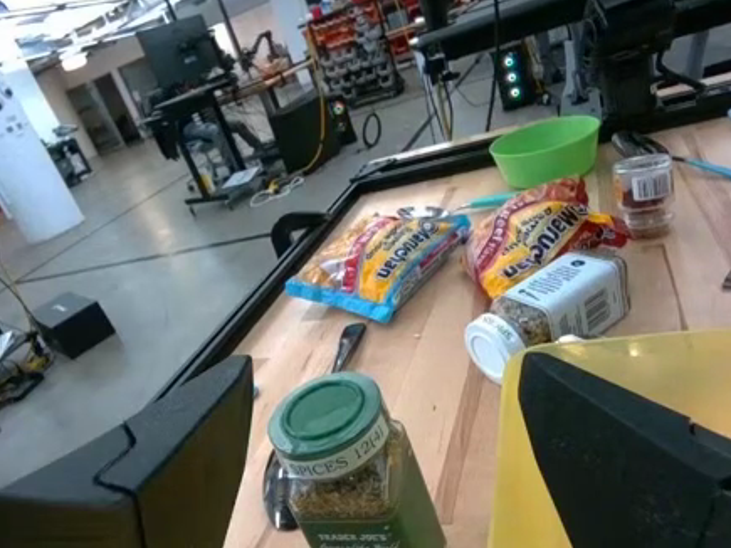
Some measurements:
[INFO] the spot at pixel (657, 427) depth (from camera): 0.074 m
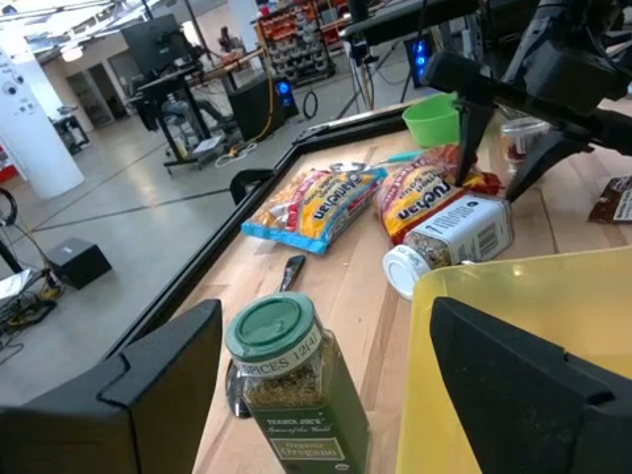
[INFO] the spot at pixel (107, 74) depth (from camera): 5.479 m
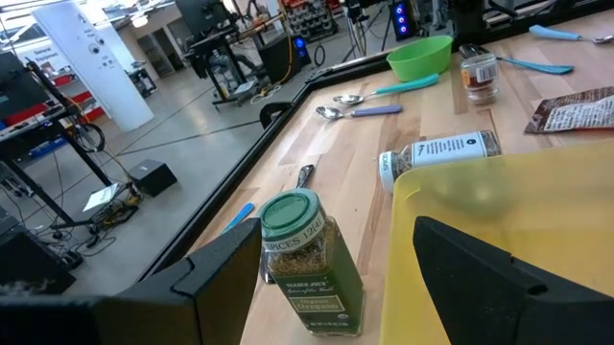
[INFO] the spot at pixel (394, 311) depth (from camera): 0.169 m
